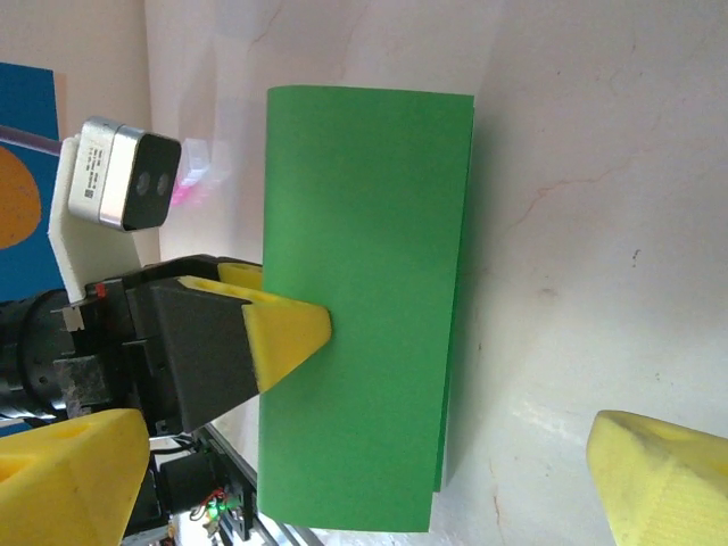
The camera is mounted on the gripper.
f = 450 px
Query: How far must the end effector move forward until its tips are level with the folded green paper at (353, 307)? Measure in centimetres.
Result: Along the gripper's pointing direction, the folded green paper at (353, 307) lies ahead of the fingertips by 9.3 cm.
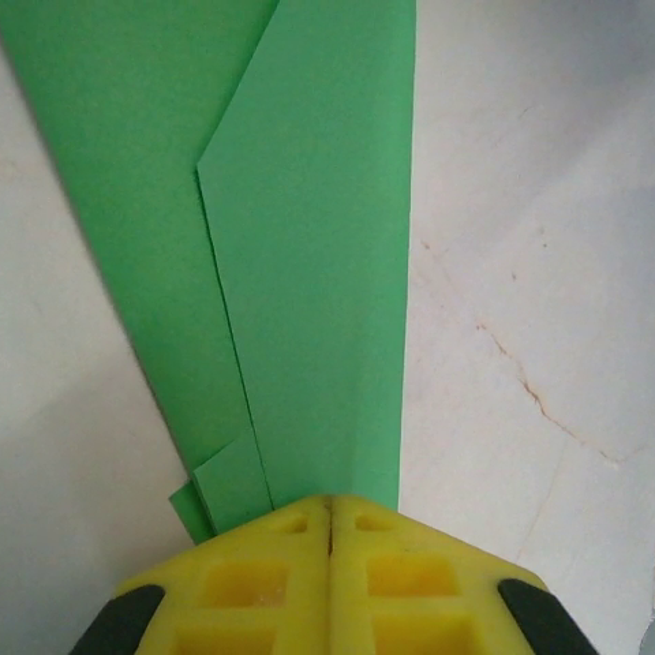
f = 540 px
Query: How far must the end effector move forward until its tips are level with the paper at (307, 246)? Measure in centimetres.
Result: Along the gripper's pointing direction, the paper at (307, 246) lies ahead of the fingertips by 1.7 cm.
